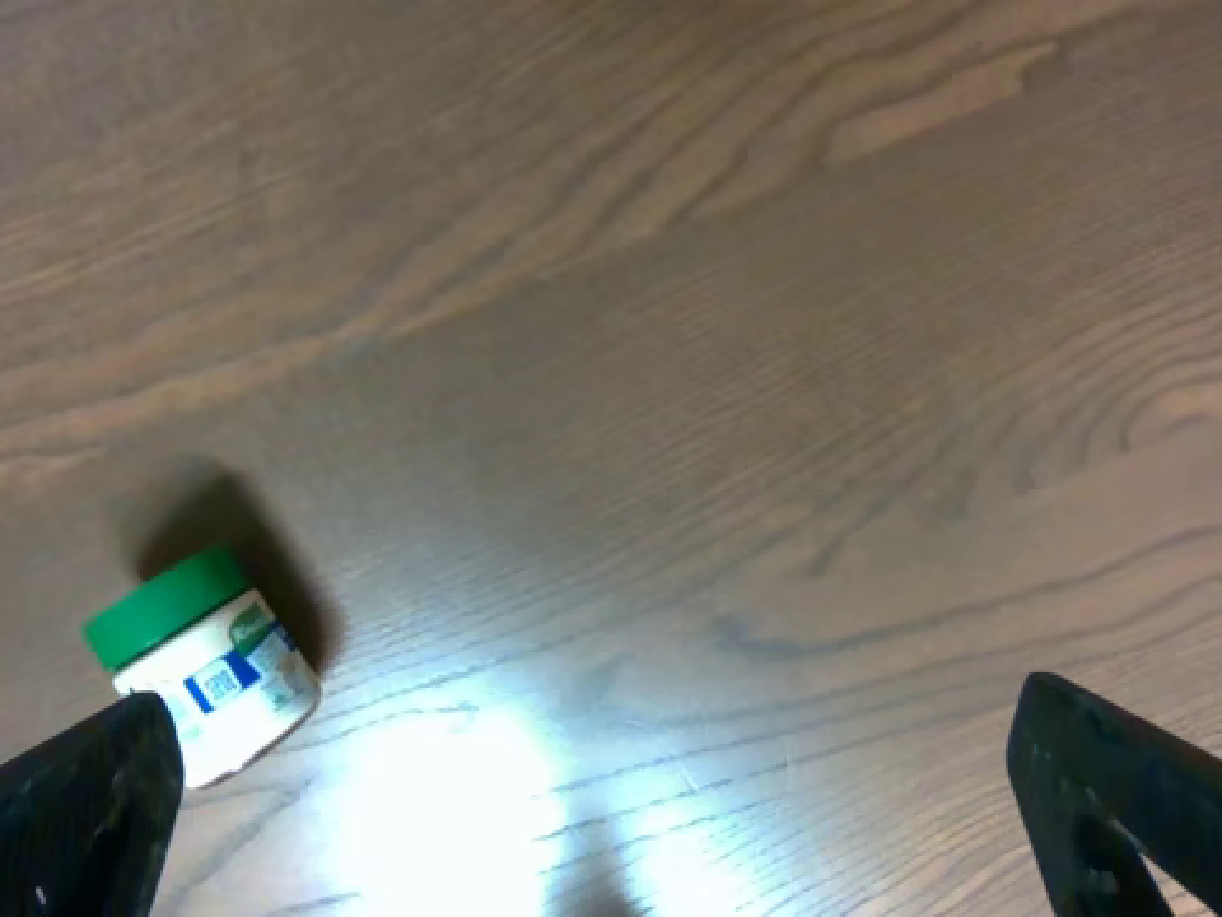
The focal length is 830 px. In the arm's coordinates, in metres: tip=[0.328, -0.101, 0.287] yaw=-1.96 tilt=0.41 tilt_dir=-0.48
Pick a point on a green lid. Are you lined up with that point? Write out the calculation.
Green lid: pixel (197, 584)
Going straight down, the gripper lands at: (557, 515)
Offset right in the picture ~ -0.148 m
Offset up in the picture ~ -0.024 m
Picture right, in the arm's axes = (cos(yaw), sin(yaw)) = (cos(-1.96), sin(-1.96)) = (-0.379, -0.925)
Picture up, in the arm's axes = (-sin(yaw), cos(yaw)) = (0.925, -0.379)
Move = offset right * picture right + offset up * picture up = -0.148 * (-0.379, -0.925) + (-0.024) * (0.925, -0.379) = (0.034, 0.146) m
Target = tip + move = (0.328, -0.101) + (0.034, 0.146) = (0.362, 0.045) m
Length of the move = sqrt(0.034**2 + 0.146**2) = 0.150 m
Lined up (within 0.02 m)? 0.150 >= 0.02, so no
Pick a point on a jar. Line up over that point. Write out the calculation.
Jar: pixel (192, 645)
Going straight down, the gripper lands at: (557, 515)
Offset right in the picture ~ -0.143 m
Offset up in the picture ~ -0.045 m
Picture right, in the arm's axes = (cos(yaw), sin(yaw)) = (cos(-1.96), sin(-1.96)) = (-0.379, -0.925)
Picture up, in the arm's axes = (-sin(yaw), cos(yaw)) = (0.925, -0.379)
Move = offset right * picture right + offset up * picture up = -0.143 * (-0.379, -0.925) + (-0.045) * (0.925, -0.379) = (0.013, 0.149) m
Target = tip + move = (0.328, -0.101) + (0.013, 0.149) = (0.341, 0.048) m
Length of the move = sqrt(0.013**2 + 0.149**2) = 0.150 m
Already lined up (within 0.02 m)? 0.150 >= 0.02, so no
